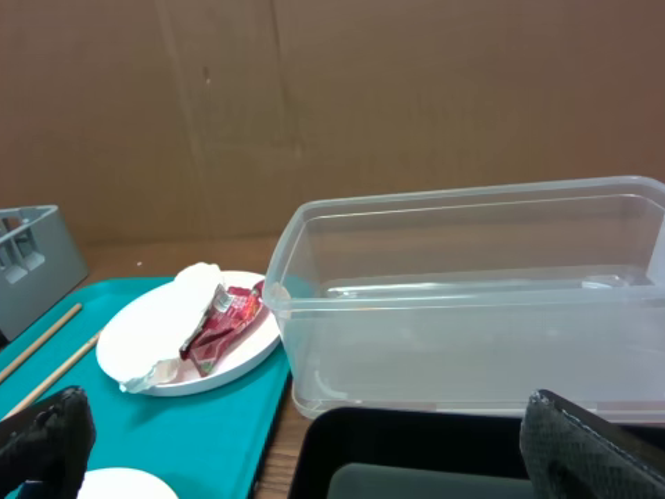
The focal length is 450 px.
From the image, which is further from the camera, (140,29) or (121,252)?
(121,252)

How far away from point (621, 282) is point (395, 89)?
1.060 feet

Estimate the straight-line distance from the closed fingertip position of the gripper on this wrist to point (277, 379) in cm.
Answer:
29.1

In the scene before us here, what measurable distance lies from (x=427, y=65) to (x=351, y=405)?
40.5 centimetres

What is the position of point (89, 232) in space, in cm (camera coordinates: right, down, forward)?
(-40.1, -2.9, 71.5)

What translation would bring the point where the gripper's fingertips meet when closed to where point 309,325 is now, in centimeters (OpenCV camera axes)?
(-0.9, 1.6, 20.6)

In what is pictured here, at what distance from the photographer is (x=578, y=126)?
55.3 cm

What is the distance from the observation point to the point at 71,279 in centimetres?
57.5

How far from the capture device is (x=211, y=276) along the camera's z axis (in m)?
0.489

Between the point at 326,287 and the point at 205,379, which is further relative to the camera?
the point at 326,287

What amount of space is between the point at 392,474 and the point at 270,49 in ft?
1.606

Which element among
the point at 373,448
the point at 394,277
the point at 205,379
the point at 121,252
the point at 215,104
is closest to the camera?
the point at 373,448

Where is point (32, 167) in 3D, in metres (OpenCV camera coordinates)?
(-0.473, -0.130, 0.676)

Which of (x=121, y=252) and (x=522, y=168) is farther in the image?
(x=121, y=252)

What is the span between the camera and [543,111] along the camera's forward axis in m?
0.549

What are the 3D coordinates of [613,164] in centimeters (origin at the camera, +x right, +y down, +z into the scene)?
(34.1, -10.4, 56.6)

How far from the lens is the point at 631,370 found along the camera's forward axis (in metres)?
0.301

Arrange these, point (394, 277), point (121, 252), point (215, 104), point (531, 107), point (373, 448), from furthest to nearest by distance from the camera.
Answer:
point (121, 252) → point (215, 104) → point (531, 107) → point (394, 277) → point (373, 448)

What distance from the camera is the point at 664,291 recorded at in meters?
0.267

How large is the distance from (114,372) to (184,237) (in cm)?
34.4

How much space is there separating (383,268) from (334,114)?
0.224 metres

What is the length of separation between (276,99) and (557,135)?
0.351 m

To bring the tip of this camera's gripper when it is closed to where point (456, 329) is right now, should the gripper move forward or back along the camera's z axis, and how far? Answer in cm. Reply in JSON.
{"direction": "forward", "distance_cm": 19.8}

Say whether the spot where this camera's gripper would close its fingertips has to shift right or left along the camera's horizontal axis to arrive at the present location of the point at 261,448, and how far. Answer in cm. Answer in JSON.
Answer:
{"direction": "left", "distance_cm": 4.3}

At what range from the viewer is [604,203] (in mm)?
417

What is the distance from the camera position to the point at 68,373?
41.6cm

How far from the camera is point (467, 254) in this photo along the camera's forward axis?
1.517 feet
